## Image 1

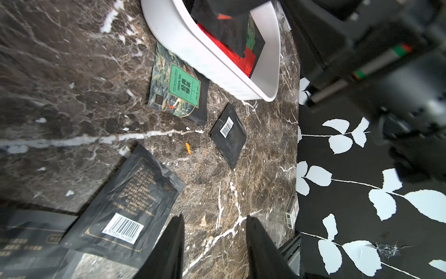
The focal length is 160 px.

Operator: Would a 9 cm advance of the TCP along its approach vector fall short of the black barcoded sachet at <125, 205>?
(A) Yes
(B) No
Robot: (B) No
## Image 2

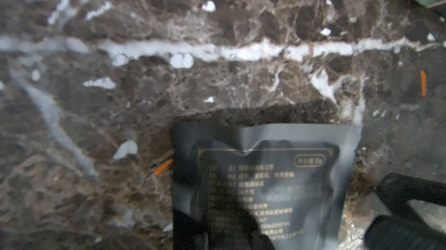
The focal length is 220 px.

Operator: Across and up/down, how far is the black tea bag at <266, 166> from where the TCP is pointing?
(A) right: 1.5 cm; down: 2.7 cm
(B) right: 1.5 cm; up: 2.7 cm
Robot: (B) right: 1.5 cm; up: 2.7 cm
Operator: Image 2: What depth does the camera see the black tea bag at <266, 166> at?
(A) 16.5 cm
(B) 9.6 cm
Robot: (B) 9.6 cm
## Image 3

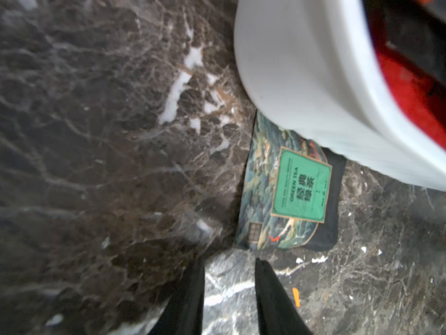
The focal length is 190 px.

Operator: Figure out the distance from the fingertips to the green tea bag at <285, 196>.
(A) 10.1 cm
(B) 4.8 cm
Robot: (B) 4.8 cm
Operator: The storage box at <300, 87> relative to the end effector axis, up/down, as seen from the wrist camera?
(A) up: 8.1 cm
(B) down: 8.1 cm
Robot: (A) up: 8.1 cm
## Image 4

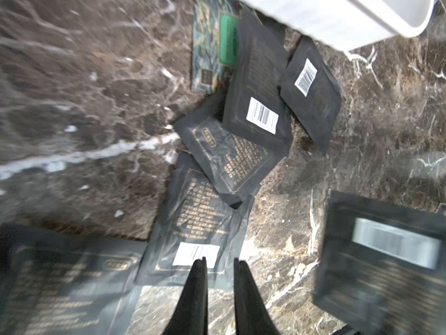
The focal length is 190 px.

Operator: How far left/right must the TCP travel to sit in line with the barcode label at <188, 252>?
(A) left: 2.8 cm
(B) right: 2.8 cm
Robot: (A) left: 2.8 cm
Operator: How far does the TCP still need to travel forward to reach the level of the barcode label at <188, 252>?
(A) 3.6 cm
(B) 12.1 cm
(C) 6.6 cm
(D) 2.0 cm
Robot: (A) 3.6 cm
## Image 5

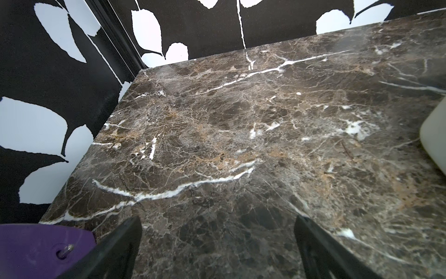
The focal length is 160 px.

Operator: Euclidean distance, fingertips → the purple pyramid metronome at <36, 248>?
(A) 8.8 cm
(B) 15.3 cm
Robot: (B) 15.3 cm
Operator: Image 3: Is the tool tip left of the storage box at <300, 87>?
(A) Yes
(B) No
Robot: (A) Yes
